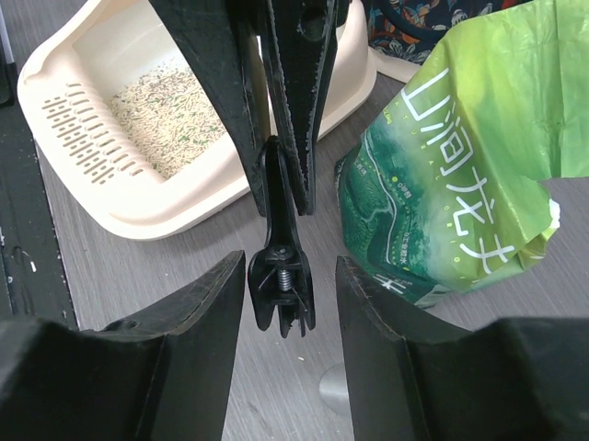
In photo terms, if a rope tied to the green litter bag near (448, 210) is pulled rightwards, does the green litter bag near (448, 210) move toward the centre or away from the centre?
Away from the centre.

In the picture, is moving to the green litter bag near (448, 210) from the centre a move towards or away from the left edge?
Away from.

